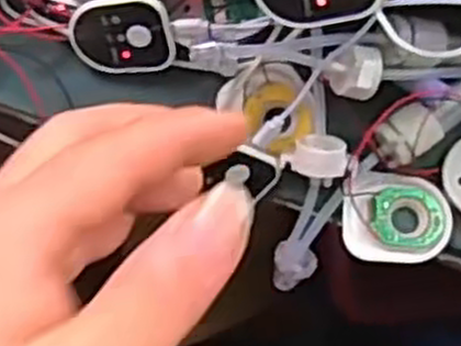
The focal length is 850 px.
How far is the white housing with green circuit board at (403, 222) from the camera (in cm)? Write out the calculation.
Edges: (341, 215), (453, 216)
Real size ≈ 6.2 cm
Apparent size = √((453 − 341)² + (216 − 215)²) = 112 px
Distance = focal length × real size ÷ apparent size = 850 × 6.2 ÷ 112 = 47.1 cm
